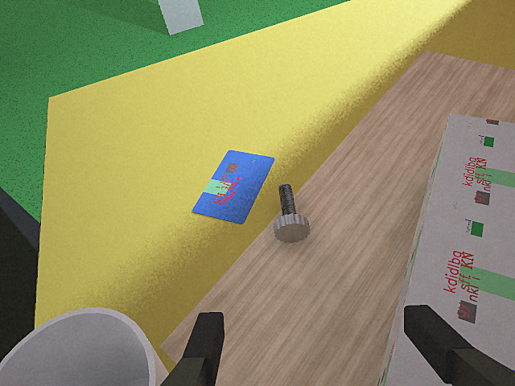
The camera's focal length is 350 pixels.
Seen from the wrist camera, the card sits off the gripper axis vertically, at one inch up.
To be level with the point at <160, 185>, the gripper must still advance nine inches.
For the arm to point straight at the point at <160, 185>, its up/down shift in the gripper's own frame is one inch up.
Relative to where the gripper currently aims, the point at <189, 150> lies four inches left and three inches up.
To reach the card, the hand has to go left.
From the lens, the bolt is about eleven inches away.
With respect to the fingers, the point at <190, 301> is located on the left.
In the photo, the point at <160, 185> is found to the left of the gripper.
